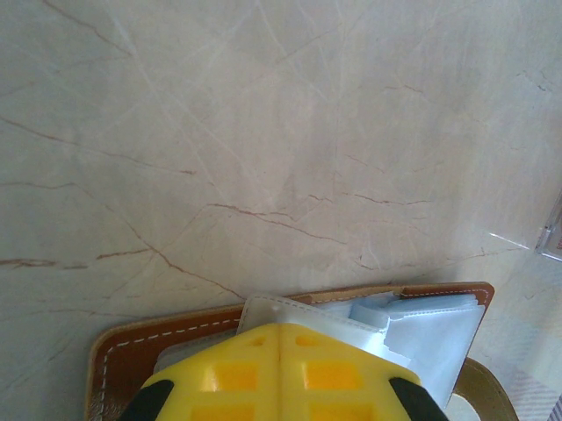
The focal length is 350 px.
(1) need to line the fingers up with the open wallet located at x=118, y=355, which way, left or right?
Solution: left
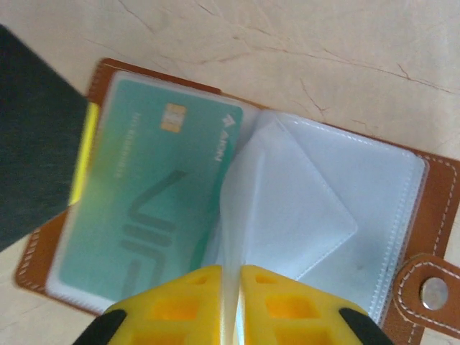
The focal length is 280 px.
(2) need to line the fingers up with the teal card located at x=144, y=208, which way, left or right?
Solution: left
